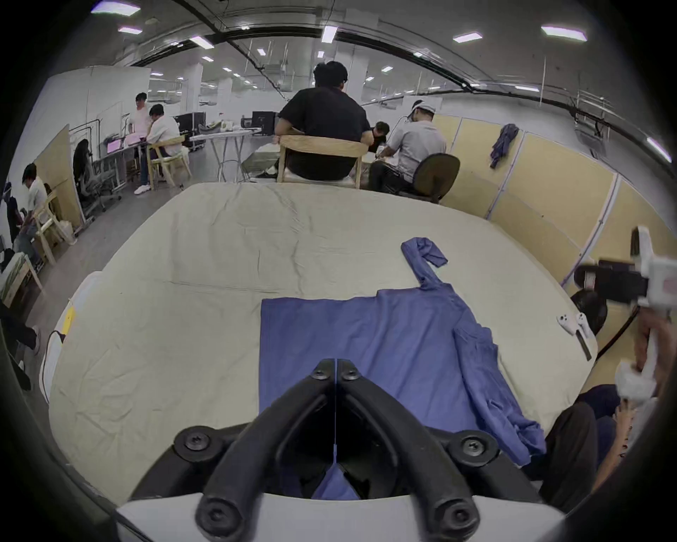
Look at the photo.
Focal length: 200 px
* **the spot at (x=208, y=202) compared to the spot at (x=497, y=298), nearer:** The spot at (x=497, y=298).
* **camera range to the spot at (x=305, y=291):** 0.392 m.
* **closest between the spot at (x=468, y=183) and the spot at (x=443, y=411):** The spot at (x=443, y=411).
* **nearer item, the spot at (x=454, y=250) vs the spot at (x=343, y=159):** The spot at (x=454, y=250).
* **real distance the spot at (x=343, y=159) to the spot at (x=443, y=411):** 1.220 m.
